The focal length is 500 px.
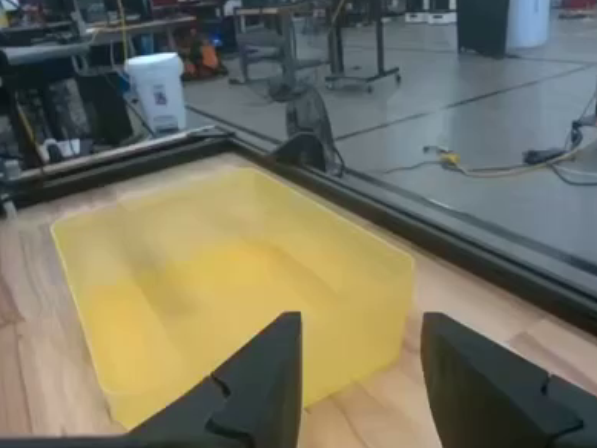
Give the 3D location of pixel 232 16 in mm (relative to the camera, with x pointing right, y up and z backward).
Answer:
(-496, 1570, -3840)

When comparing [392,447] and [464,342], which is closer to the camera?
[464,342]

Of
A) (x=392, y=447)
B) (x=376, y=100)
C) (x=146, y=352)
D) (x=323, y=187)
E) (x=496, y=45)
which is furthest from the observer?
(x=496, y=45)

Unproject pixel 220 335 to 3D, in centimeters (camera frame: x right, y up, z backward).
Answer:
(-5.7, -8.1, -36.2)

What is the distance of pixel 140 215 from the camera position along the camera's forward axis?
44.1 centimetres

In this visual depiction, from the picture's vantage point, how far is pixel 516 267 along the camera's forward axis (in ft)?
1.218

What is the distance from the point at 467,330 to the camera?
0.093 m

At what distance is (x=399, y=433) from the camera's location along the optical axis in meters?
0.265

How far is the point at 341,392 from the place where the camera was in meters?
0.297

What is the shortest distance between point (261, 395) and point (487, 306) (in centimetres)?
32.5

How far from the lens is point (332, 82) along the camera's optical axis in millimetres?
3897

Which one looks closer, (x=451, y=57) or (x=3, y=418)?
(x=3, y=418)

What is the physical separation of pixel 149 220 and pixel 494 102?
3.388 m

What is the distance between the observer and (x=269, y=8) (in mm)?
3763

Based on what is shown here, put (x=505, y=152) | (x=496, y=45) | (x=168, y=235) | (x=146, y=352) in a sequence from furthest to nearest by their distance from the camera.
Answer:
1. (x=496, y=45)
2. (x=505, y=152)
3. (x=168, y=235)
4. (x=146, y=352)

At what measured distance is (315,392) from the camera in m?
0.288

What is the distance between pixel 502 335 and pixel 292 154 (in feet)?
1.290

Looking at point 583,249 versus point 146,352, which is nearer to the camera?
point 146,352

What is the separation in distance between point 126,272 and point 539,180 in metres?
2.554

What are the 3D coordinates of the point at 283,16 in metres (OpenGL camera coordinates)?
(-0.111, 1.548, -3.777)

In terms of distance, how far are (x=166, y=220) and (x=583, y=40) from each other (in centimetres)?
428.6

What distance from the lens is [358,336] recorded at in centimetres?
28.6

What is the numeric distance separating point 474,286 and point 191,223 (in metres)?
0.256
